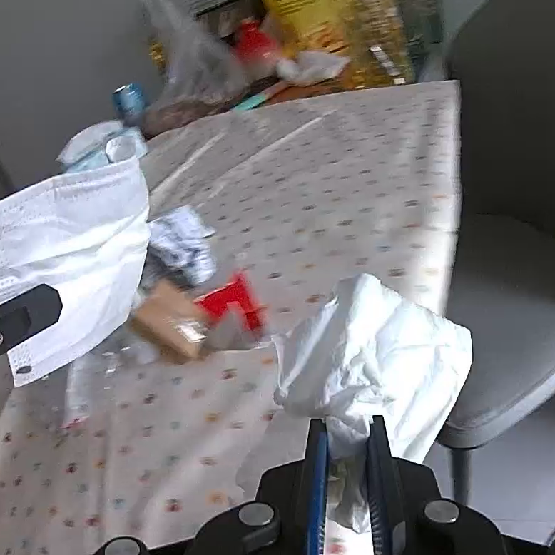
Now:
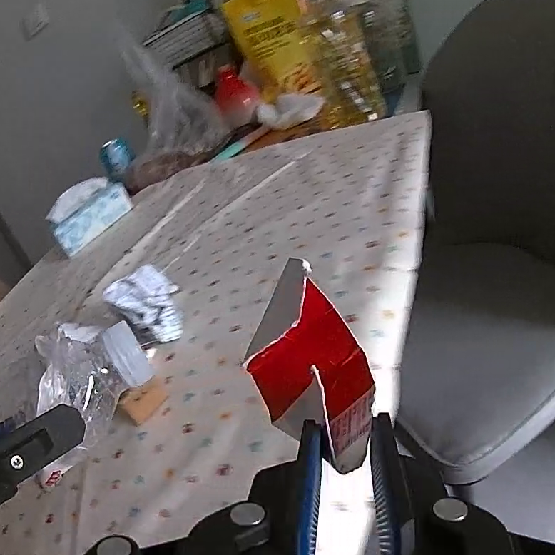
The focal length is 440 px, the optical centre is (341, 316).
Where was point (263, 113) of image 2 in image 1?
[284, 68]
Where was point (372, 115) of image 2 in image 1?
[399, 79]
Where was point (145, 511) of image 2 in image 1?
[183, 459]
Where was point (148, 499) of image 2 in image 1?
[186, 447]
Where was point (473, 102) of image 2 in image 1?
[497, 77]
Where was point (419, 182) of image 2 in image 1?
[452, 148]
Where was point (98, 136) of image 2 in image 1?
[110, 81]
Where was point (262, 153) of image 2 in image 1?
[284, 106]
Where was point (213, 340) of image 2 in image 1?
[251, 285]
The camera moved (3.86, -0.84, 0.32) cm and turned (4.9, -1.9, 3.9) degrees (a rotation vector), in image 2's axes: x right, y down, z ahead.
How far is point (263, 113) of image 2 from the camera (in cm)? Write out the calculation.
Match in image 1: (284, 68)
Lens distortion: too large to triangulate
Depth: about 79.3 cm
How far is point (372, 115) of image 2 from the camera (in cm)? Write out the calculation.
Match in image 1: (399, 79)
Lens distortion: too large to triangulate
Depth: about 60.9 cm
